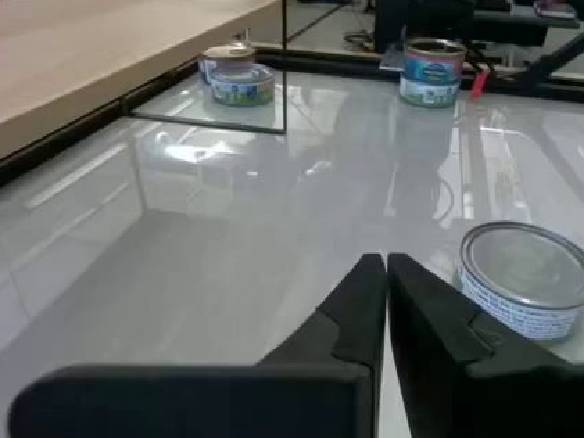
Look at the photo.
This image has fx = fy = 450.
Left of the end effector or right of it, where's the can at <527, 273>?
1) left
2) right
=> 2)
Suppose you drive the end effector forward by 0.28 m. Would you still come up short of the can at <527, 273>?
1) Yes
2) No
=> 2)
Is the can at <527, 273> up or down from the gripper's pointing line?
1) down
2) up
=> 1)
